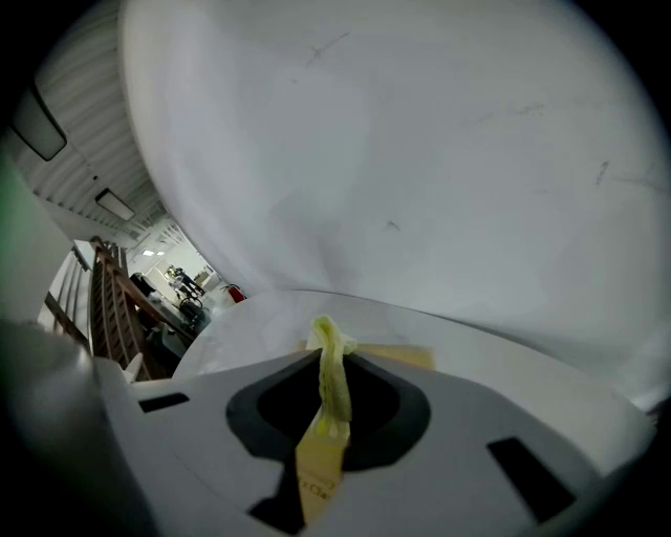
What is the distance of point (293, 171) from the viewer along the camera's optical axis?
0.141m

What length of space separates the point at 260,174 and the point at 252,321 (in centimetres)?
32.0

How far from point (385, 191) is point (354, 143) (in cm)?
4.2

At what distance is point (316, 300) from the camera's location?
30.1 cm

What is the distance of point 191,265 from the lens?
341.8 cm

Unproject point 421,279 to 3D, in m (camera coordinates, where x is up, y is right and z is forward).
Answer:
(-0.008, 0.087, 0.149)

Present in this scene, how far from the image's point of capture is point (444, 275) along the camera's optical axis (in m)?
0.129

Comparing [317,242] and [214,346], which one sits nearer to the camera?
[317,242]

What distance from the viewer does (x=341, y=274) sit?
0.756 ft

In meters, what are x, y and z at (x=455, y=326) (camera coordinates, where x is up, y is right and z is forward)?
(-0.064, 0.137, 0.151)

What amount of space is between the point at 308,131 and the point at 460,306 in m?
0.216

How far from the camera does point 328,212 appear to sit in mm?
158

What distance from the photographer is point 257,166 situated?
159 mm

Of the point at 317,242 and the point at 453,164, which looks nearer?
the point at 453,164

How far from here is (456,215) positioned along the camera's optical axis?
90mm

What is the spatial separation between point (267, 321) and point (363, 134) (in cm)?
34.9

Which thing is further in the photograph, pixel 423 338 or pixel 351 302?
pixel 351 302
